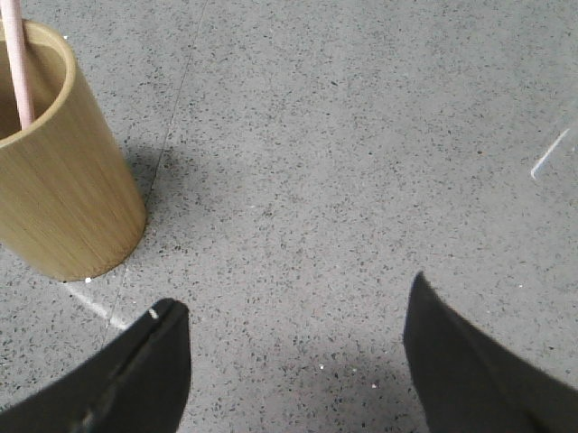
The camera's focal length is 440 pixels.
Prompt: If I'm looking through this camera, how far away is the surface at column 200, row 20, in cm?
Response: 40.3 centimetres

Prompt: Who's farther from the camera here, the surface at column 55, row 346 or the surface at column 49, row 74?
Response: The surface at column 55, row 346

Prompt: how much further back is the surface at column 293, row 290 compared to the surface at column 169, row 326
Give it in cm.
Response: 18.2 centimetres

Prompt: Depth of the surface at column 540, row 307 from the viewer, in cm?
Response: 28.0 centimetres

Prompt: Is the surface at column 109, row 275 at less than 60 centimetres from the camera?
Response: Yes

